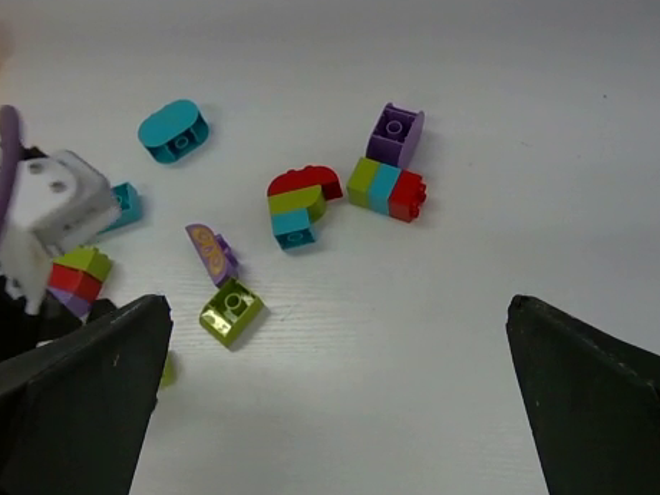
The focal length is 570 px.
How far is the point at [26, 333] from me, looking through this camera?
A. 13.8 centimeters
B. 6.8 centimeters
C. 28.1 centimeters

C

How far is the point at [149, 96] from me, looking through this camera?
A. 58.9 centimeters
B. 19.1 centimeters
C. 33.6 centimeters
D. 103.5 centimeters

A

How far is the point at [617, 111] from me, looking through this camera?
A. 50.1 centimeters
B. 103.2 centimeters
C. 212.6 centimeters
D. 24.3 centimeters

A

